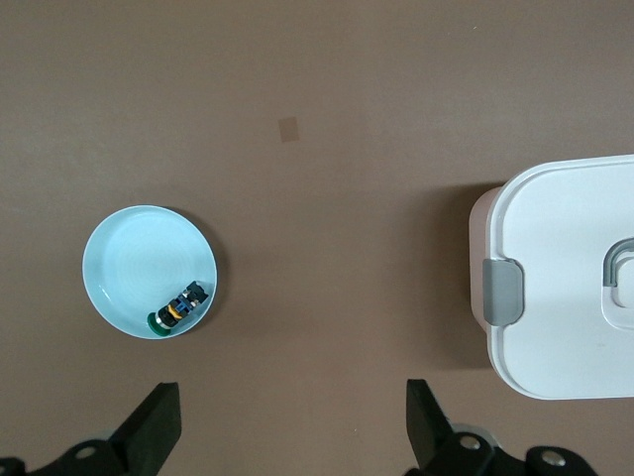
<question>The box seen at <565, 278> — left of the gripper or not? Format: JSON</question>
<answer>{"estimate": false}</answer>
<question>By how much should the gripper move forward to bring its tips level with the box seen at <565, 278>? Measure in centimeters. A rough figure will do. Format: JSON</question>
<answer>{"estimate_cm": 20}</answer>
